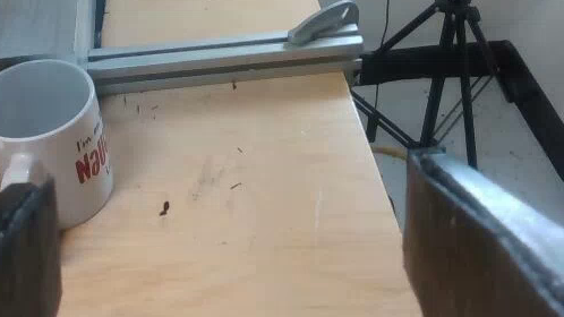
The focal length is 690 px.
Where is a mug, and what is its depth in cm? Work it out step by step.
Pixel: (34, 114)
Opposite edges: (19, 63), (73, 224)
Size in pixels = sqrt((73 - 19)^2 + (224 - 63)^2) = 170 px
Physical size: about 12.0 cm
Distance = focal length * physical size / size in pixels = 690 * 12.0 / 170 = 48.7 cm
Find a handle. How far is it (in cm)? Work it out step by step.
Pixel: (24, 169)
Opposite edges: (4, 172), (42, 168)
Size in pixels = sqrt((42 - 4)^2 + (172 - 168)^2) = 38 px
Physical size: about 2.3 cm
Distance = focal length * physical size / size in pixels = 690 * 2.3 / 38 = 41.8 cm
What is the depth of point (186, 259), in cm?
47.0
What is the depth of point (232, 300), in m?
0.45
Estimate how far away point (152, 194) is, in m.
0.52
